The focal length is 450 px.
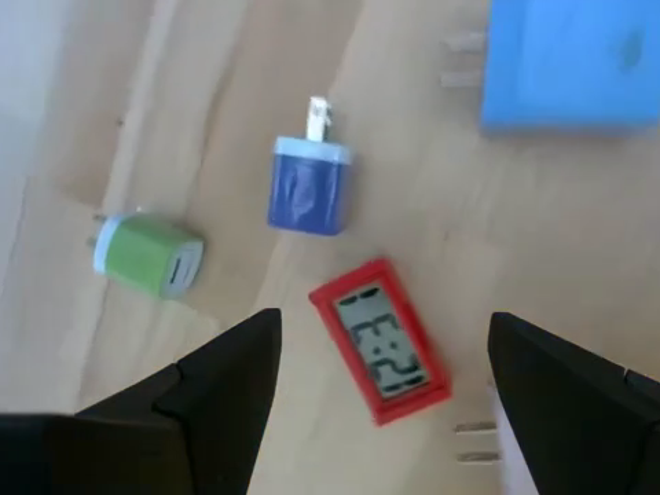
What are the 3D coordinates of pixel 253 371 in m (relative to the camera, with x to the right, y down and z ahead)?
(-0.014, 0.024, 0.084)

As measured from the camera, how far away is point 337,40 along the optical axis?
18.9 cm

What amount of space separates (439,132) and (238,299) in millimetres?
117

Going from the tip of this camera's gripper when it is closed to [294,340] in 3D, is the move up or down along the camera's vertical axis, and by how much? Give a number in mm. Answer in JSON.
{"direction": "down", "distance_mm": 22}

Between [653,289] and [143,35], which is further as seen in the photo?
[143,35]

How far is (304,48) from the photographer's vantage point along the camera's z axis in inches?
7.60

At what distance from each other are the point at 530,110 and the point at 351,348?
0.111 metres

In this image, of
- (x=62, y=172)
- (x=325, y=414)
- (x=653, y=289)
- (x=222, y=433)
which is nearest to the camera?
(x=222, y=433)

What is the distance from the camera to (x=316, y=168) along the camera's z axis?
0.165 m

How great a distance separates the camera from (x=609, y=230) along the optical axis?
167 mm

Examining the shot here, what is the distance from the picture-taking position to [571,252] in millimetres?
171

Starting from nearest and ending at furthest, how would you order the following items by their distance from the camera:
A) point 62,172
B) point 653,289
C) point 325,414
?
point 653,289 < point 325,414 < point 62,172

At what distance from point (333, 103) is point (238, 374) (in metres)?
0.143

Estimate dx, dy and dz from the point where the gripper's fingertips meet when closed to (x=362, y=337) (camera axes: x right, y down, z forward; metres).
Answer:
(0.000, 0.017, 0.075)

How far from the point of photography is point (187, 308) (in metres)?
0.218

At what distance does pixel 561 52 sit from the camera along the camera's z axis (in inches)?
5.62

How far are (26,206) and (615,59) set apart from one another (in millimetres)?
273

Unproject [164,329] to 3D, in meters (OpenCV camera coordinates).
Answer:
(-0.082, 0.041, 0.222)

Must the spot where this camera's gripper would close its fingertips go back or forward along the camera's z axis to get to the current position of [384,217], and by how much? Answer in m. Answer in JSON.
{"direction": "forward", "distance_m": 0.081}

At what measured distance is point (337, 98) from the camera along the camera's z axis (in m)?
0.191

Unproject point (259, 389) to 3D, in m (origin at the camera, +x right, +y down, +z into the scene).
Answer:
(-0.014, 0.028, 0.088)

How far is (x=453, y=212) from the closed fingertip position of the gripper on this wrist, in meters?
0.089

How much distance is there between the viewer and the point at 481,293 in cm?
18.1

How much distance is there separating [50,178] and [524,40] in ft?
0.752

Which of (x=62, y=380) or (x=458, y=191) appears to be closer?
(x=458, y=191)

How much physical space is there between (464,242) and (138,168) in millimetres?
157
